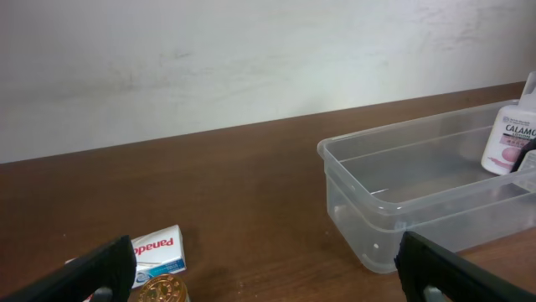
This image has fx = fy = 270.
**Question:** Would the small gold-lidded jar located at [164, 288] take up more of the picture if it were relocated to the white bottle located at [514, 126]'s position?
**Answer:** no

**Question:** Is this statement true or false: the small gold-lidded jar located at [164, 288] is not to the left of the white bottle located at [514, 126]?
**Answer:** false

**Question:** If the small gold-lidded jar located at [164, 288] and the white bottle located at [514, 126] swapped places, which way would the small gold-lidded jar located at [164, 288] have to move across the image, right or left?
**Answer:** right

